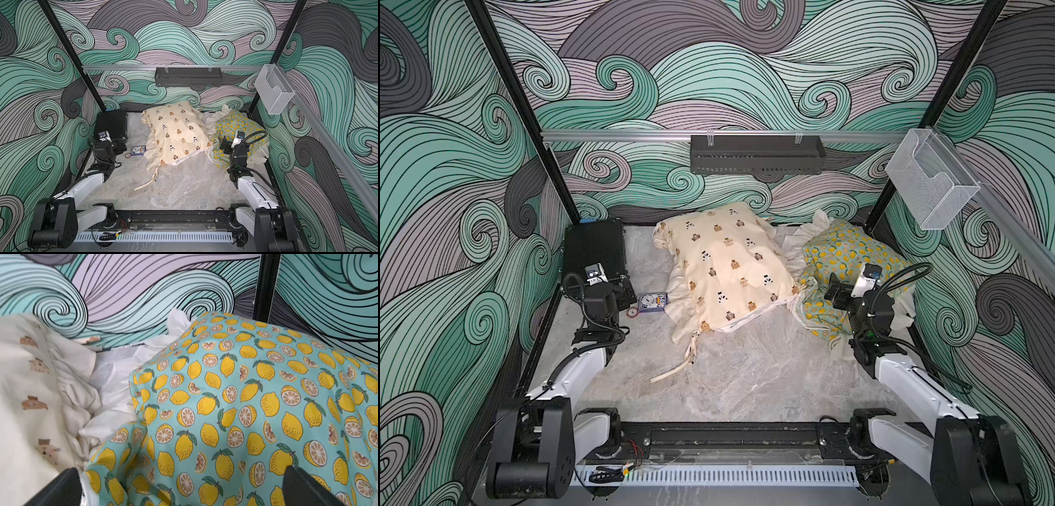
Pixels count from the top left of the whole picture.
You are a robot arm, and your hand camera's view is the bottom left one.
Input: If the end effector travels 16 centimetres straight along where it's pointed, does it stop short of the lemon fabric @ (262, 417)? True or false?
Output: false
Input: Would you need to slide right to line up with the lemon fabric @ (262, 417)? True or false?
Output: true
